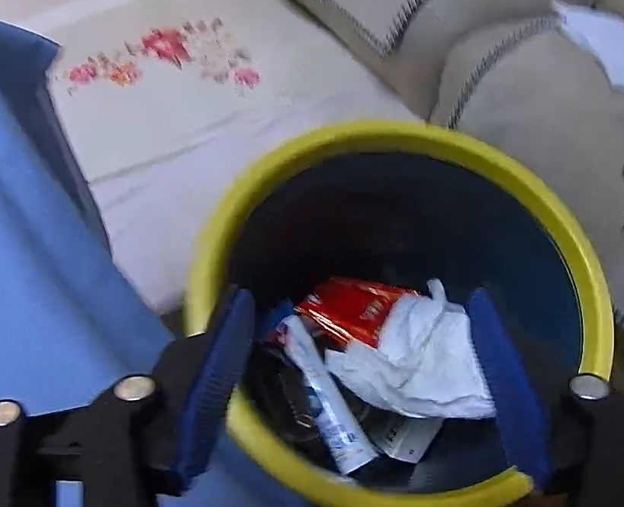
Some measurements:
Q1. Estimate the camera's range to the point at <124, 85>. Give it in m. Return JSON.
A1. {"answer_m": 0.939}

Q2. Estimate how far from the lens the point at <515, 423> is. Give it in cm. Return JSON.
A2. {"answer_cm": 8.2}

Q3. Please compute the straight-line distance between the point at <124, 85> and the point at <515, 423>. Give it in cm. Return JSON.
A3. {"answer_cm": 105.1}

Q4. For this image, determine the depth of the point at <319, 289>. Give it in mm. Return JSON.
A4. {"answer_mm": 354}

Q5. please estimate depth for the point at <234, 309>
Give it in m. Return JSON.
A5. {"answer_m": 0.108}

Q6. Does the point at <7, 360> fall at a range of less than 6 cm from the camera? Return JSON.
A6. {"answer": false}

